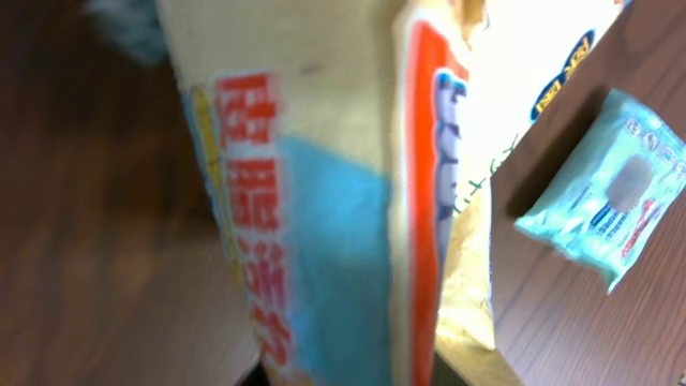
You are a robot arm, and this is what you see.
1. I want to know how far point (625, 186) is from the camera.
232 mm
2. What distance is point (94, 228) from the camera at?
173 mm
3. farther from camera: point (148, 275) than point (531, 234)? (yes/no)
no
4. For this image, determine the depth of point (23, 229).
164 mm
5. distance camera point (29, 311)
168 mm
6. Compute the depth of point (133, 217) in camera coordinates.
178 mm
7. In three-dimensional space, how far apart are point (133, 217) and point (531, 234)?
260 mm
